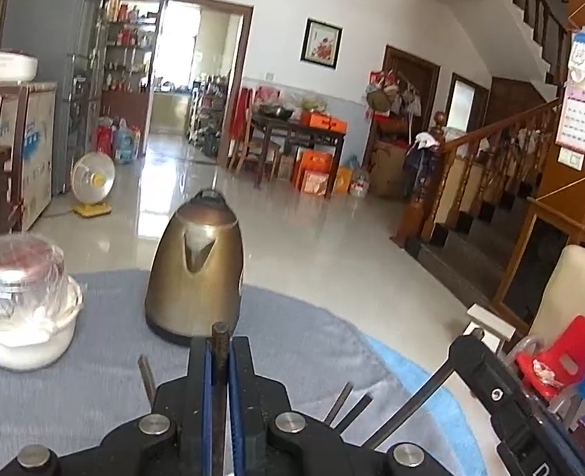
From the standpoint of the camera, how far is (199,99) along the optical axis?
4621 mm

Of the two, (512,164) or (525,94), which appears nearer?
(512,164)

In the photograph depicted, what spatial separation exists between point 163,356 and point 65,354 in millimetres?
148

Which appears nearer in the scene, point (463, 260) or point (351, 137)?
point (463, 260)

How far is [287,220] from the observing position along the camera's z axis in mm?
3237

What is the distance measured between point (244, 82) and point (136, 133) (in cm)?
141.9

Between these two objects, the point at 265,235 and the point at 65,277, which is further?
the point at 265,235

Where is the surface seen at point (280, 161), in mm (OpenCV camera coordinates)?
(-125, -900, 4484)

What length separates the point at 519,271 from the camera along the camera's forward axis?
7.024ft

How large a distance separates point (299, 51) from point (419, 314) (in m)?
3.482

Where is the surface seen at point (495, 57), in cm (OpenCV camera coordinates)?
(314.4, -261.0, 469.1)

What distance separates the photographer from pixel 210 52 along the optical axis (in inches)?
170.97

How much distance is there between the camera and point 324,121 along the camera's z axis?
4008 millimetres

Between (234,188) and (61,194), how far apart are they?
1694mm

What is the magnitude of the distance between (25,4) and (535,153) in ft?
14.976

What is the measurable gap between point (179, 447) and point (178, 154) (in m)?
4.794

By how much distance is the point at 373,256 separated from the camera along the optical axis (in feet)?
9.673

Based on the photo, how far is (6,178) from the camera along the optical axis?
725 millimetres

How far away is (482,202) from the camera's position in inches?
129.31

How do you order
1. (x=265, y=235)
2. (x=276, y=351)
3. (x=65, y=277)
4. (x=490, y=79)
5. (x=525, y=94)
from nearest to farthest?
1. (x=65, y=277)
2. (x=276, y=351)
3. (x=265, y=235)
4. (x=525, y=94)
5. (x=490, y=79)

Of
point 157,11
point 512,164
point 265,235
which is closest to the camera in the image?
point 265,235

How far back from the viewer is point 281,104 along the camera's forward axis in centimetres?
415.2

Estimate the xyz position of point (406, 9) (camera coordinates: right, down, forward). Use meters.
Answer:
(1.687, -3.027, 4.383)
